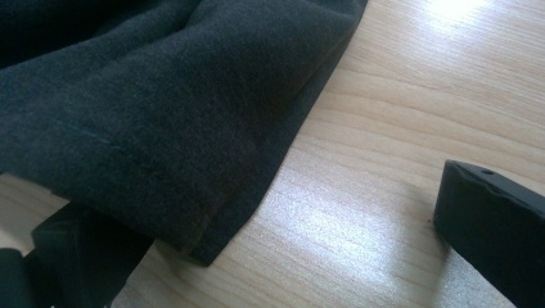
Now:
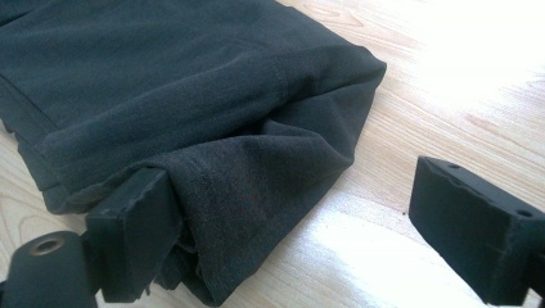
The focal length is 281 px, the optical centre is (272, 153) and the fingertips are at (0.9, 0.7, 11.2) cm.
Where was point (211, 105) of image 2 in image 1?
out of view
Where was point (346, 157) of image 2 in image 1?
[347, 13]
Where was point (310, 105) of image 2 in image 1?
out of view
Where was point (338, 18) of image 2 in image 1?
out of view
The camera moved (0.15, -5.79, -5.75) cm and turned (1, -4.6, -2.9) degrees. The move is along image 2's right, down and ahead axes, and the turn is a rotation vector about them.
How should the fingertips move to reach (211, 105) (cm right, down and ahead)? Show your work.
In image 1: out of view, so can't triangulate
Estimated depth: about 14.7 cm
Right of the camera = (x - centre x) * depth / focal length = (211 - 272) * 14.7 / 281 = -3.2 cm
Down from the camera = (y - centre y) * depth / focal length = (105 - 153) * 14.7 / 281 = -2.5 cm
Offset = (right, down, depth) - fingertips = (-3.2, -2.5, 14.7) - (0.9, 0.7, 11.2) = (-4.1, -3.2, 3.5) cm
Would the fingertips close on that exact spot? no
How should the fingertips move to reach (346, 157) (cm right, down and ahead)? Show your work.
In image 1: (347, 13)
Lens distortion: small
Without the rotation = (347, 13) rotated by (-1, 4.6, 2.9) degrees = (378, 20)
Shift in y = 20 - 157 = -137 px
Pixels from centre = 20 - 153 = -133 px
Depth = (focal length * move down - pixels from centre * move ahead) / shift = (281 * (-5.79) - (-133) * (-5.75)) / (-137) = (-1626.99 - 764.75) / (-137) = -2391.74 / (-137) = 17.5 cm
Right of the camera = (x - centre x) * depth / focal length = (346 - 272) * 17.5 / 281 = 4.6 cm
Down from the camera = (y - centre y) * depth / focal length = (157 - 153) * 17.5 / 281 = 0.2 cm
Offset = (right, down, depth) - fingertips = (4.6, 0.2, 17.5) - (0.9, 0.7, 11.2) = (3.7, -0.5, 6.3) cm
Would the fingertips close on that exact spot? no
